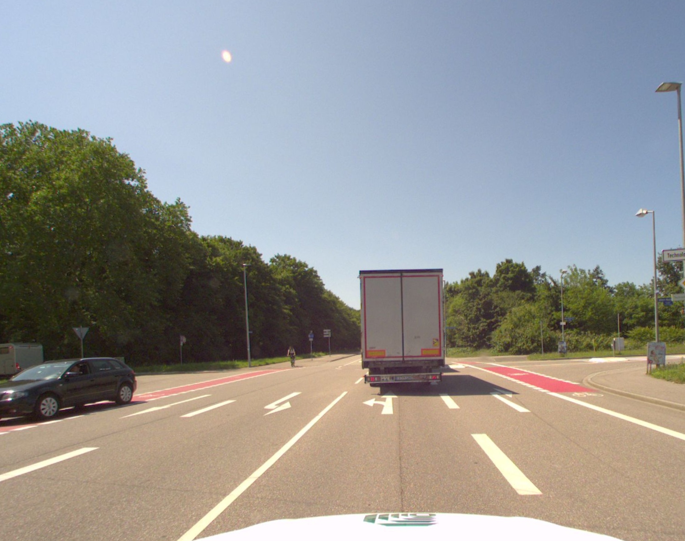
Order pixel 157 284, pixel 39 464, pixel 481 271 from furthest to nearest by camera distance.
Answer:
pixel 481 271, pixel 157 284, pixel 39 464

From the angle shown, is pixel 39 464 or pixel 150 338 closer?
pixel 39 464

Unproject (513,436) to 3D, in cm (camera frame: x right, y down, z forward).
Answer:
(278, 263, 665)

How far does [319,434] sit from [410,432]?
1.57 meters

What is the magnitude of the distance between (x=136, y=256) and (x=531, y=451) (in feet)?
152

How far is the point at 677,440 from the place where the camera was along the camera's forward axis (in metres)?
5.83

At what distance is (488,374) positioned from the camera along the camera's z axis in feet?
61.8

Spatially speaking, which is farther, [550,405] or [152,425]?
[550,405]

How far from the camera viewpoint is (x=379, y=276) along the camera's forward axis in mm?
13355

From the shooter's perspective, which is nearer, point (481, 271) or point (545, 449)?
point (545, 449)

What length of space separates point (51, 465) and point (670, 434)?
8.97 meters

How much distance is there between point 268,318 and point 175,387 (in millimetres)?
46084

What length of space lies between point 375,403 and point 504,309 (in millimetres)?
40020

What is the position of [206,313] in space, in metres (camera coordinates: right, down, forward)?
(-15.57, 5.14, 54.06)

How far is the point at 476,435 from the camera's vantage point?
6.88 m

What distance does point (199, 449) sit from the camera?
21.5 feet

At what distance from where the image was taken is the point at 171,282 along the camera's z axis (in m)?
46.7

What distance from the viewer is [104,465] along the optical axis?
19.3 ft

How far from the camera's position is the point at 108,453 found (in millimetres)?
6636

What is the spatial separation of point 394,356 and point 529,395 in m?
3.99

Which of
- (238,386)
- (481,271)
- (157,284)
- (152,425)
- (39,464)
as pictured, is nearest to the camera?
(39,464)

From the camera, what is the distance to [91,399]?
40.7 feet

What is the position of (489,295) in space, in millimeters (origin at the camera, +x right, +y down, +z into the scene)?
(17004, 2789, 49786)
